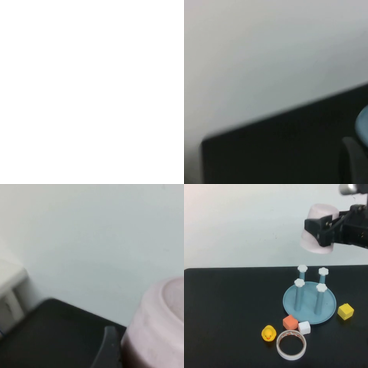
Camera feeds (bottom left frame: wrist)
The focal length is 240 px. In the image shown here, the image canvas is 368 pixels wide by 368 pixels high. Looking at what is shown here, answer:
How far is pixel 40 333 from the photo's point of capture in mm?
589

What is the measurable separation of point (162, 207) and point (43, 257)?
341 millimetres

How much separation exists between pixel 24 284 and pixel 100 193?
0.458 meters

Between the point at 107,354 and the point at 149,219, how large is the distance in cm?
31.9

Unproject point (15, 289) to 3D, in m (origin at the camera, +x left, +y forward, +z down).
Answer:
(0.262, 0.818, 0.047)

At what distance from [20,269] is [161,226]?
477mm

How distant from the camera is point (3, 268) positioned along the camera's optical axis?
73.6 cm

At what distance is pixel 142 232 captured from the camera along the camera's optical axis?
0.398 meters

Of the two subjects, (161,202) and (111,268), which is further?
(111,268)

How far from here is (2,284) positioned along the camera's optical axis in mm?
677

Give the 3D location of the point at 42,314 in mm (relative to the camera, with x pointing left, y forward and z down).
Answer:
(133, 642, 104)

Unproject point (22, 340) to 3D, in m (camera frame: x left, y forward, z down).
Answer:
(0.167, 0.580, 0.156)

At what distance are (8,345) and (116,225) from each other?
388mm

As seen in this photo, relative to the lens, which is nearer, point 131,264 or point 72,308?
point 131,264

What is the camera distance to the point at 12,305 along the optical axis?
77.6 cm

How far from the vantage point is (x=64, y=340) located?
564 millimetres

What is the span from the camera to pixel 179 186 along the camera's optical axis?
0.323 m

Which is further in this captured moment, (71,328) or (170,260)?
(71,328)

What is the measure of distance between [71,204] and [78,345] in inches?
12.20

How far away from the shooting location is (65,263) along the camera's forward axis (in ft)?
1.872

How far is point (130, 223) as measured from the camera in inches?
15.77
